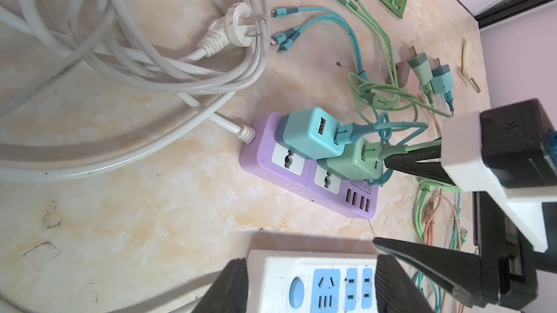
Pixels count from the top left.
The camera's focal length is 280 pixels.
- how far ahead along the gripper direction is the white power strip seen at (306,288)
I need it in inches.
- Approximately 3.4 inches
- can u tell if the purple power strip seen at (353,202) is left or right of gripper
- Right
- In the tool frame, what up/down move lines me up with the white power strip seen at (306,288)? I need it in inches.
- Down by 5.5 inches
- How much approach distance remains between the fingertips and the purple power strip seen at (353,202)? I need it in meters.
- Approximately 0.158 meters
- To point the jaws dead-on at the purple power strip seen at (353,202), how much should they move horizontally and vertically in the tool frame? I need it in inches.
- Right by 1.9 inches and down by 4.6 inches
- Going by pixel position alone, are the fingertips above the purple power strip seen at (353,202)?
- No
